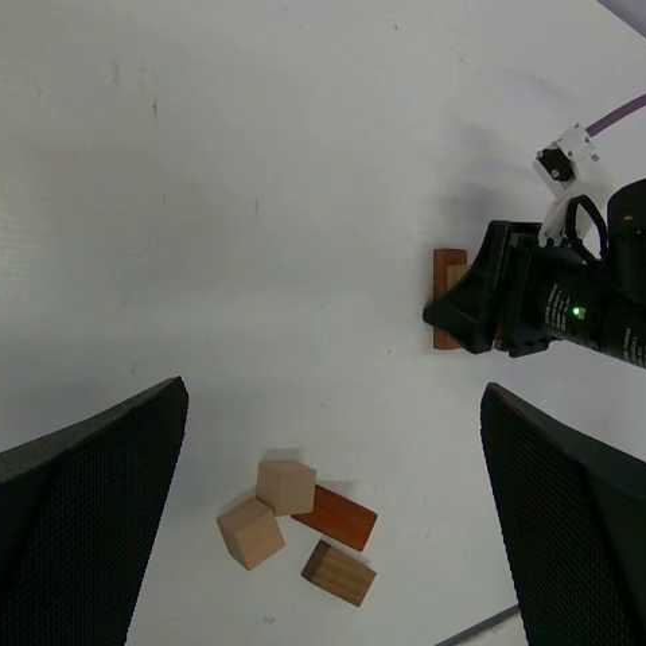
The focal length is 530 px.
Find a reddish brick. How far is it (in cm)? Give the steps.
Position in the image: (337, 517)
Edges: (325, 536), (345, 497)
Size in the image = √((345 − 325)² + (536 − 497)²) = 44 px
Physical size ≈ 3.1 cm
Distance = focal length × physical size / size in the image = 530 × 3.1 / 44 = 37.3 cm
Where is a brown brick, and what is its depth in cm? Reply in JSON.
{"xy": [339, 572], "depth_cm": 40.5}
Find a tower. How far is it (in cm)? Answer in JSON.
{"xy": [447, 271], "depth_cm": 46.4}
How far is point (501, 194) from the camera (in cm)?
52.6
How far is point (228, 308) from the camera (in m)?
0.36
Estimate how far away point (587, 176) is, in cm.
35.9
